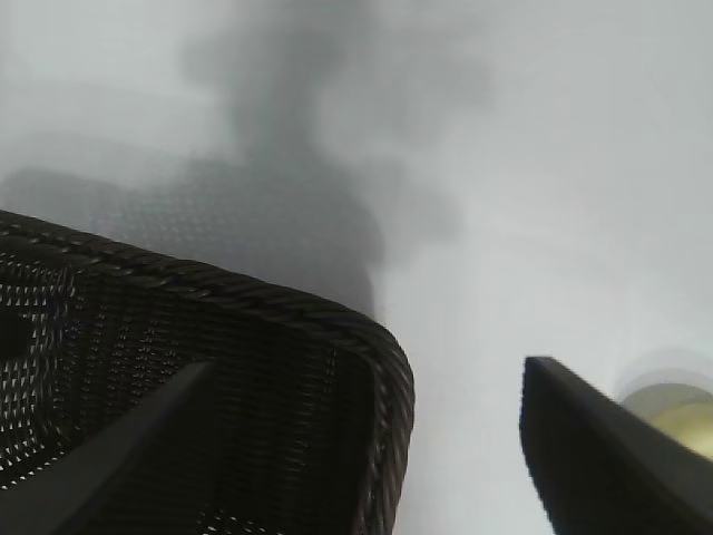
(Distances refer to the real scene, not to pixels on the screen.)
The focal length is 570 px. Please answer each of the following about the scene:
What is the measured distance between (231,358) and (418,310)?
125 millimetres

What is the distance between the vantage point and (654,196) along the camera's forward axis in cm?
32.5

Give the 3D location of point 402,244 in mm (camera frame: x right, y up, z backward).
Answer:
(27, 7, -356)

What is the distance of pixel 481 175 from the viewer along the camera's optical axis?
13.73 inches

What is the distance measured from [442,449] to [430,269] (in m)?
0.107

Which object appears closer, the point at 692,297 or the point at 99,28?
the point at 692,297

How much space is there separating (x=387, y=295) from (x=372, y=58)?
0.507 feet

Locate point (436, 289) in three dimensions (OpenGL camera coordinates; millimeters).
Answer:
(46, -21, -348)

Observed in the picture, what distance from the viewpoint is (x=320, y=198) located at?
0.371m

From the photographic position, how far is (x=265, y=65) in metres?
0.389

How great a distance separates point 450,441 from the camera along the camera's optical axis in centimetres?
33.8

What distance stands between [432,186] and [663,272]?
13.8 centimetres

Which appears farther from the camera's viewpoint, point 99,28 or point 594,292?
point 99,28

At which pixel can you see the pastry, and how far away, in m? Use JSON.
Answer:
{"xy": [673, 415], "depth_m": 0.309}

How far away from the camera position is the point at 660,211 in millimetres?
324

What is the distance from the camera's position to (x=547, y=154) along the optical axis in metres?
0.341

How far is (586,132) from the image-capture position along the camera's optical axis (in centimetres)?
33.7
